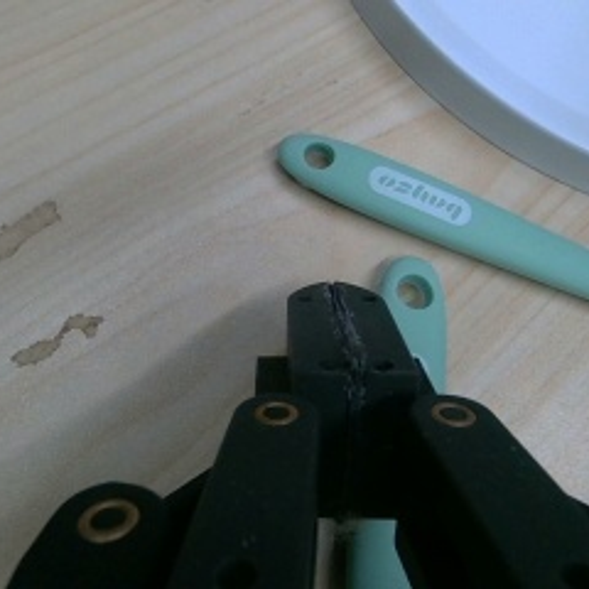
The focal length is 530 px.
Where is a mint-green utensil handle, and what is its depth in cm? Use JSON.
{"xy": [415, 293], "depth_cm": 12.1}
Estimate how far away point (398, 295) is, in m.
0.121
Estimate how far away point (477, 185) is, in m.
0.132
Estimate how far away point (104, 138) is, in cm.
12.3
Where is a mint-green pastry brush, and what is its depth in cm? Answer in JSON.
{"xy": [501, 231], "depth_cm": 12.1}
